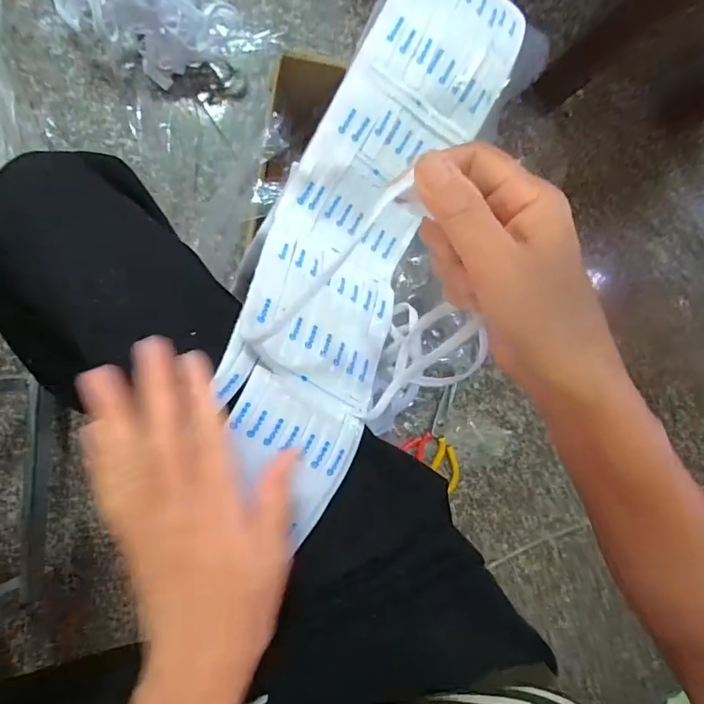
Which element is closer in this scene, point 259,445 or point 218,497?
point 218,497

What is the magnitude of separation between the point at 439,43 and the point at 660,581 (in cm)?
39.4

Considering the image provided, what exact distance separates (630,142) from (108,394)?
0.944 m

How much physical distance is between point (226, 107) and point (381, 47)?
42.2 centimetres

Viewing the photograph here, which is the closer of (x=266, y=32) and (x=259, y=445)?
(x=259, y=445)

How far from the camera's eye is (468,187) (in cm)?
22.0

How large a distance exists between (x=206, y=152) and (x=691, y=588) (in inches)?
28.26

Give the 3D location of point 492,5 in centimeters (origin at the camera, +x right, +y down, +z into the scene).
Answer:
(10.8, -27.1, 40.3)

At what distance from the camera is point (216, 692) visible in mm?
208

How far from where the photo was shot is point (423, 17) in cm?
37.9

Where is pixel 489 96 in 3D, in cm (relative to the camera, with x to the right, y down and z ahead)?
(10.7, -20.2, 40.3)

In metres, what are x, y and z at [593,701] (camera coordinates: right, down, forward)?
(0.413, 0.604, 0.794)

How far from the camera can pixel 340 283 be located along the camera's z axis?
36.5cm

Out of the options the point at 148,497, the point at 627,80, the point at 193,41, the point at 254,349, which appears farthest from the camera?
the point at 627,80

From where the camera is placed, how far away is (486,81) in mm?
403

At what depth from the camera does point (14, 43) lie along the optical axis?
68.2cm

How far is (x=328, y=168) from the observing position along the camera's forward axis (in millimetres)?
381

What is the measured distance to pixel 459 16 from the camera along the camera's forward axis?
388 millimetres

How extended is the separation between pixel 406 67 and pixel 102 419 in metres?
0.337

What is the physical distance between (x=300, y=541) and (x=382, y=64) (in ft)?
1.176

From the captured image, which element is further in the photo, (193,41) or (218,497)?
(193,41)

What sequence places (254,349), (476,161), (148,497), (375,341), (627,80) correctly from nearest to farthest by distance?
1. (148,497)
2. (476,161)
3. (254,349)
4. (375,341)
5. (627,80)

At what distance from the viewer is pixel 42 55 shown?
0.716 meters
